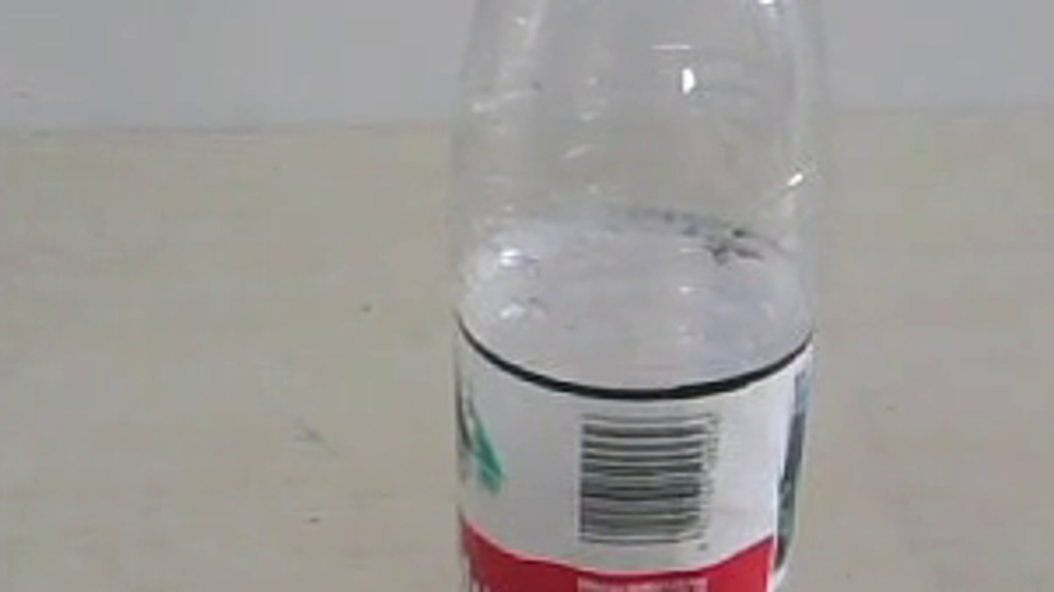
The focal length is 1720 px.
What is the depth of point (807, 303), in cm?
31.1
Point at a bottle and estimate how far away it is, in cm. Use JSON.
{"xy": [639, 124], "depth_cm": 27.7}
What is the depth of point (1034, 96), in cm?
68.6
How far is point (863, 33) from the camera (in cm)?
67.0
